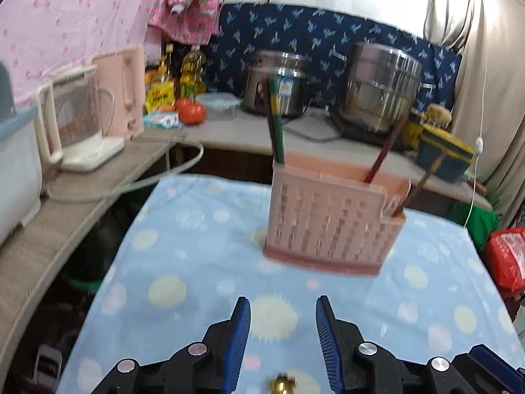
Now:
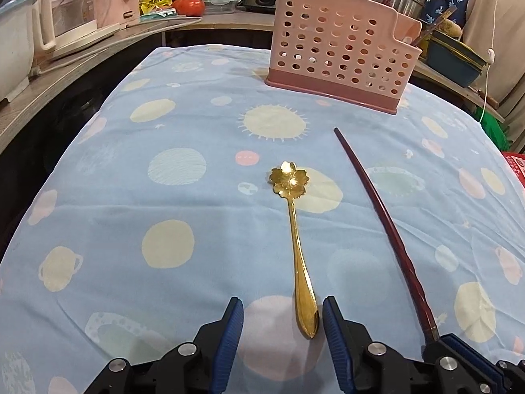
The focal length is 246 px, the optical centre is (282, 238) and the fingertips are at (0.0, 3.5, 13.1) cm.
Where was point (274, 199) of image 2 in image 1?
out of view
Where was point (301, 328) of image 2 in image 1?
out of view
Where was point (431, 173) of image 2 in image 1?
[400, 346]
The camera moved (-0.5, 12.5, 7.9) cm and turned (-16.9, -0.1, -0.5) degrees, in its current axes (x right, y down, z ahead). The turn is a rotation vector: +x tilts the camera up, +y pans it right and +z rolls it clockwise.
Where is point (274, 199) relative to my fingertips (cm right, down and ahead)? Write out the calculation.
Match in image 1: out of view, so can't triangulate
Estimated depth: about 17.0 cm
Right of the camera = (x - centre x) * depth / focal length = (274 - 282) * 17.0 / 246 = -0.6 cm
Down from the camera = (y - centre y) * depth / focal length = (199 - 238) * 17.0 / 246 = -2.7 cm
From the fingertips = (right, down, depth) - fingertips = (-0.6, -2.7, 17.0) - (0.0, 3.5, 13.1) = (-0.6, -6.2, 3.9) cm
Is that point where the fingertips would close? no
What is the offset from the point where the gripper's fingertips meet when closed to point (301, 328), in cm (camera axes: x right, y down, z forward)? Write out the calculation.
Match in image 1: out of view, so can't triangulate
Estimated depth: about 12.5 cm
Right of the camera: about 1.1 cm
Down from the camera: about 4.8 cm
From the fingertips = (right, down, depth) - fingertips = (1.1, 4.8, 12.5) - (0.0, 3.5, 13.1) = (1.1, 1.3, -0.6) cm
Is that point where the fingertips would close? maybe
